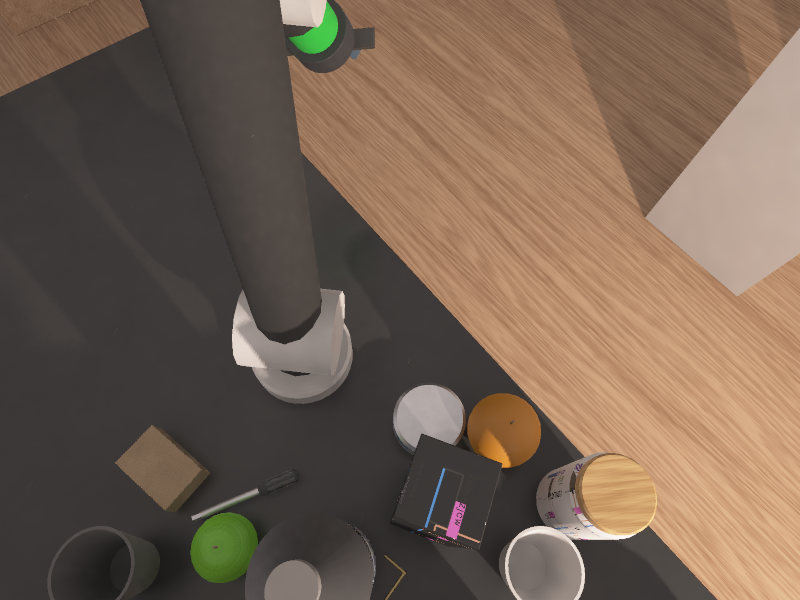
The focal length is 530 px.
**Please determine how far apart the box @ <162, 468> and the jar @ <597, 498> are.**
45.3 centimetres

**Please determine how far apart the can @ <428, 415> and point <501, 299> are.**
81.9 centimetres

**Please determine how far apart point <589, 442> and point <329, 296> are.**
92.0 centimetres

**Please determine how far apart point <199, 420> and point <89, 574> are.**
18.3 centimetres

**Please determine how far apart point <230, 549> and point <40, 553> are.**
22.8 centimetres

**depth from camera for point <199, 420>**
64.0 centimetres

**What is the distance between the camera and the can @ <428, 415>?**
61.6 centimetres

